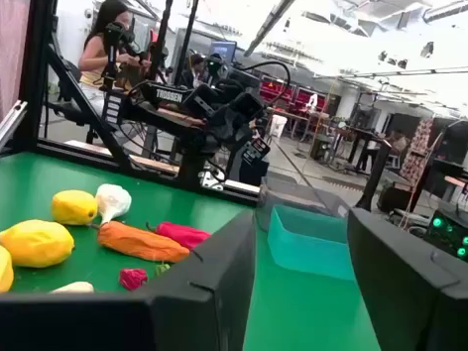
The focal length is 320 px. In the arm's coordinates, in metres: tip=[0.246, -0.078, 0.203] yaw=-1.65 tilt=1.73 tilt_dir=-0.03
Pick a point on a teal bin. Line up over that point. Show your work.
Teal bin: at (307, 240)
Spot straight below the gripper: below the picture
Gap right in the picture ≈ 0.110 m
Gap up in the picture ≈ 0.384 m
Picture right, in the arm's axes = (cos(yaw), sin(yaw)) = (cos(-1.65), sin(-1.65)) = (-0.079, -0.997)
Picture up, in the arm's axes = (-sin(yaw), cos(yaw)) = (0.997, -0.079)
Move = gap right · picture right + gap up · picture up = 0.110 · (-0.079, -0.997) + 0.384 · (0.997, -0.079) = (0.374, -0.140) m
New position = tip + move = (0.246, -0.078) + (0.374, -0.140) = (0.620, -0.218) m
Length of the move = √(0.374² + (-0.140)²) = 0.399 m
Already lined up (within 0.02 m)? 0.399 ≥ 0.02, so no
